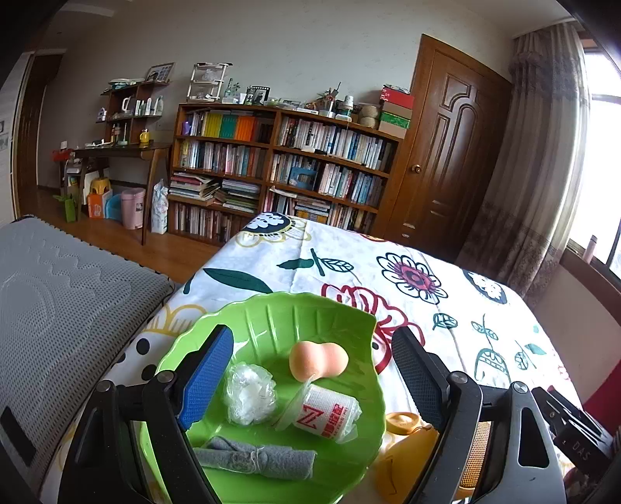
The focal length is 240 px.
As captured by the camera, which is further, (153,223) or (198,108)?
(153,223)

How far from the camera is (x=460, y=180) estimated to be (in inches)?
61.05

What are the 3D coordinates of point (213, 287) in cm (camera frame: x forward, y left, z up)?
(28.8, 12.5, -3.2)

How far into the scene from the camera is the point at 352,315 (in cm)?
24.8

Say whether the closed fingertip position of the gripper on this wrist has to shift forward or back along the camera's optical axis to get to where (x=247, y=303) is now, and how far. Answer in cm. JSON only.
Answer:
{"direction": "forward", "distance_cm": 9.3}

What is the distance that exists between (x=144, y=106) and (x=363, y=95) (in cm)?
178.4

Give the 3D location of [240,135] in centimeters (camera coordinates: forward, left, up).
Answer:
(145.3, 49.6, 88.8)

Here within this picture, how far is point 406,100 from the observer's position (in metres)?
1.204

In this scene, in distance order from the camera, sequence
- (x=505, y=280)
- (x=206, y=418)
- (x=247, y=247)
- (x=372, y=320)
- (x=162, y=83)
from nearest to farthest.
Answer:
1. (x=206, y=418)
2. (x=372, y=320)
3. (x=247, y=247)
4. (x=505, y=280)
5. (x=162, y=83)

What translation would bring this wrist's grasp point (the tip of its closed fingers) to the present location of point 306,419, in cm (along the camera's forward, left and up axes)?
(1.3, 0.3, -7.7)

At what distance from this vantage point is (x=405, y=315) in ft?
1.073

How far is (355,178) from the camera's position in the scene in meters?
1.517

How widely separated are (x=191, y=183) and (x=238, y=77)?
89.9 centimetres

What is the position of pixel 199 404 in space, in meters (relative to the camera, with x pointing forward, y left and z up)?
(0.070, 0.041, -0.052)

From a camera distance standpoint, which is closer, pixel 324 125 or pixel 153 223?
pixel 324 125

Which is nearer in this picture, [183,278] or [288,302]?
[288,302]

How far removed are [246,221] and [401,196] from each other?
46.04 inches

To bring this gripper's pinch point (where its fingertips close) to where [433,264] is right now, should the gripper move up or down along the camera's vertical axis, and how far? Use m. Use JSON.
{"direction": "up", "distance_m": 0.031}

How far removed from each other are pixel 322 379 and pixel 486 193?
6.074 feet

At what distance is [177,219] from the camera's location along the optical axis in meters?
1.741

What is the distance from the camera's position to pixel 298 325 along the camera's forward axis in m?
0.252

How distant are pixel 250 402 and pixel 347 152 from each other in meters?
1.559

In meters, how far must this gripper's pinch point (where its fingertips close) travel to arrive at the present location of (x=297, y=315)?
0.126

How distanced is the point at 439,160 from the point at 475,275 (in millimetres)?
1386

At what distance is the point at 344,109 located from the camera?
4.373 feet

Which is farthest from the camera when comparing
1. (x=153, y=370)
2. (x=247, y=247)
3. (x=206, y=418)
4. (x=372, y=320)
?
(x=247, y=247)

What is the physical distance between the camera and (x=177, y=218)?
68.33 inches
